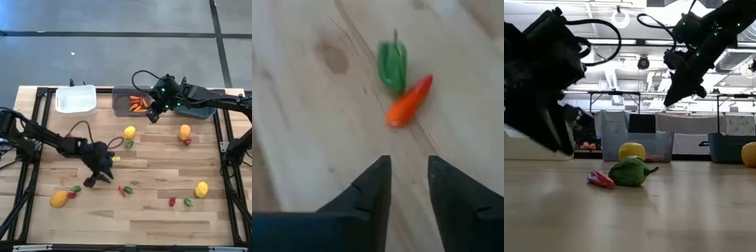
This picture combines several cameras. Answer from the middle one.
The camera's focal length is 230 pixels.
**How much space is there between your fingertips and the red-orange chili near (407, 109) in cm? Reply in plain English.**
The separation between the fingertips and the red-orange chili near (407, 109) measures 5.6 centimetres.

